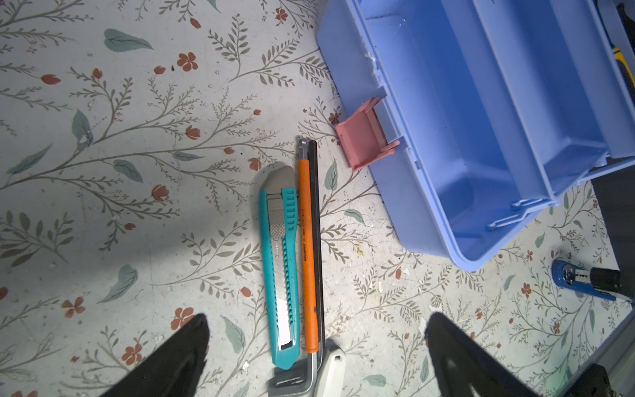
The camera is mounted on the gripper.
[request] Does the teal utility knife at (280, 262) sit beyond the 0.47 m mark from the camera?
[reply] No
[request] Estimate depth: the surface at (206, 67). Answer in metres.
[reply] 0.201
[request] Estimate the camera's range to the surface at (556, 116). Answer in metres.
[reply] 0.242
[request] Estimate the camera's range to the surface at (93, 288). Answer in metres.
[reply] 0.157
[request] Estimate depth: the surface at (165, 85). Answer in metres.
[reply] 0.188
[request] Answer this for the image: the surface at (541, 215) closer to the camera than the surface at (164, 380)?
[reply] No
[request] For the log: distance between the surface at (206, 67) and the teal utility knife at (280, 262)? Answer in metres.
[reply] 0.175
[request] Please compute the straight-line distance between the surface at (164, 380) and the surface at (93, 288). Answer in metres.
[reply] 0.143
